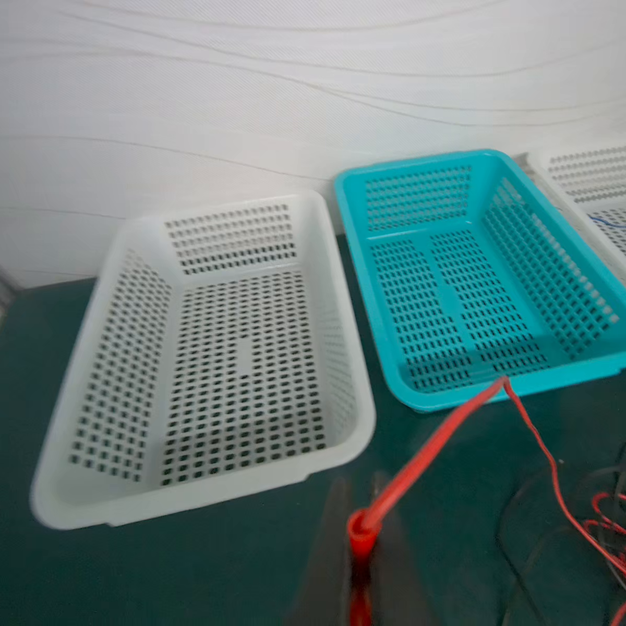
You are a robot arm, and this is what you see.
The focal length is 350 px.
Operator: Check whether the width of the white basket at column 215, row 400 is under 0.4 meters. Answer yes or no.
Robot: Yes
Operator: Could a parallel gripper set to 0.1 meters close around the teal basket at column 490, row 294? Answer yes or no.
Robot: No
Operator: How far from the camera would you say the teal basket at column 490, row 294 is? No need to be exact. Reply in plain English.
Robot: Approximately 0.49 meters.
